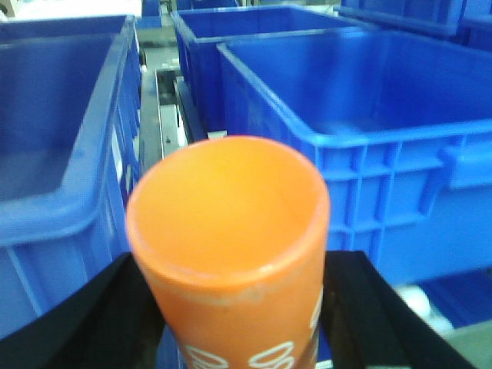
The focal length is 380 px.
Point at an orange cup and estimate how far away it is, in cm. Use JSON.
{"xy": [227, 208], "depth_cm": 8.2}
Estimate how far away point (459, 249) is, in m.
0.345
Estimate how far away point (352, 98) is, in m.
0.694
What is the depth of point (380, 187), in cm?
29.0
